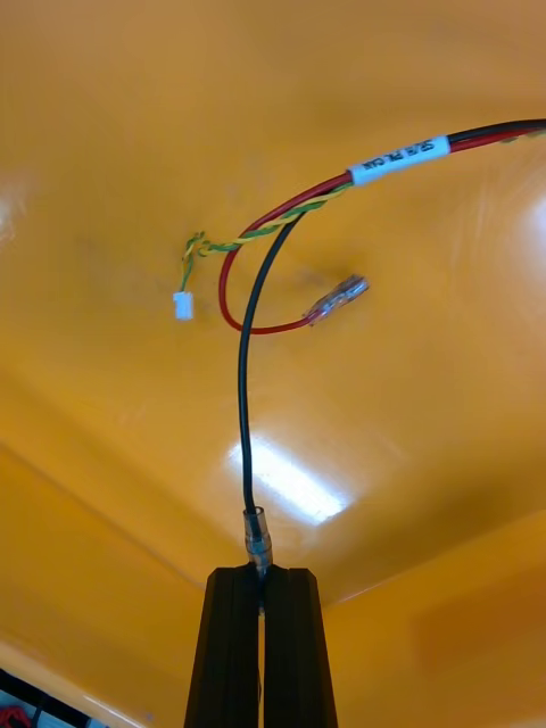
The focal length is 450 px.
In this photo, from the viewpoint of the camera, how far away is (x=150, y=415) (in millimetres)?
183

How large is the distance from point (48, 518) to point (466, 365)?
0.605ft

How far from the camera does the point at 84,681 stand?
6.74 inches

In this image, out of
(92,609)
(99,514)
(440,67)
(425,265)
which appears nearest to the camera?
(440,67)

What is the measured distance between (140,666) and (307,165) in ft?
0.67

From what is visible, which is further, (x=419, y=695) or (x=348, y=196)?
(x=419, y=695)

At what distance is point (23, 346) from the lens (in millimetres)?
173

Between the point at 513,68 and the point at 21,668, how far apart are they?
0.806 ft

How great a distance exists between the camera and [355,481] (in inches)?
7.39

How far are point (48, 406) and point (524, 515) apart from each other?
205 millimetres

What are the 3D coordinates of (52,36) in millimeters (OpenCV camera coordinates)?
(-57, -89, 120)

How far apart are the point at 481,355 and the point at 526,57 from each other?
85 millimetres

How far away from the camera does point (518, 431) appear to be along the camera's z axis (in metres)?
0.17

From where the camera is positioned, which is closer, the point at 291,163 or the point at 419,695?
the point at 291,163

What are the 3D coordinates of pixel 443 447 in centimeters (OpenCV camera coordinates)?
(7.0, 3.3, 17.4)

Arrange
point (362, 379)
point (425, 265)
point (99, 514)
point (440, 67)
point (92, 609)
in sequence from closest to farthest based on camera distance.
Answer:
1. point (440, 67)
2. point (425, 265)
3. point (362, 379)
4. point (92, 609)
5. point (99, 514)

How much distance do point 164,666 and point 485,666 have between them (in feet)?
0.43

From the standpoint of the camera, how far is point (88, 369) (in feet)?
0.57

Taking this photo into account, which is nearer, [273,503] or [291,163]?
[291,163]

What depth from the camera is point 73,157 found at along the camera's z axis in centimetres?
13.6

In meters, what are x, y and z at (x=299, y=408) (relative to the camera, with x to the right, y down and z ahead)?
(0.014, 0.017, 0.172)

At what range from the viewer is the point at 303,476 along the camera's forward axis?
0.19 metres

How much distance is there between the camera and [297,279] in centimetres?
14.7
